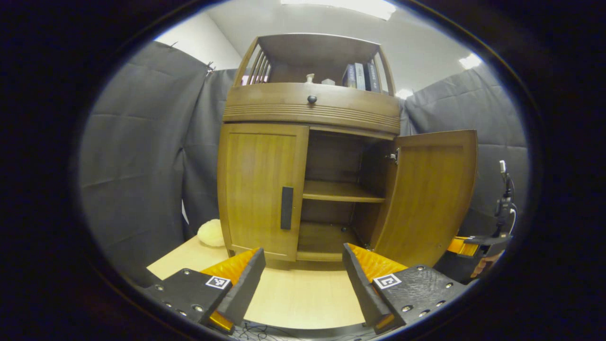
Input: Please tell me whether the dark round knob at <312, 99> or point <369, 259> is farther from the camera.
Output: the dark round knob at <312, 99>
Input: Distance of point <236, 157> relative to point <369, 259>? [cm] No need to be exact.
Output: about 45 centimeters
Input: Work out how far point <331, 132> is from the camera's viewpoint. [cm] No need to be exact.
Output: about 44 centimeters
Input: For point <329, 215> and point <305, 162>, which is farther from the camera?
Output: point <329, 215>
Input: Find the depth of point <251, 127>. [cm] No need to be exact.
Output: about 42 centimeters
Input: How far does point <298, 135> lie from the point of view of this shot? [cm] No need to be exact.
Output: about 42 centimeters
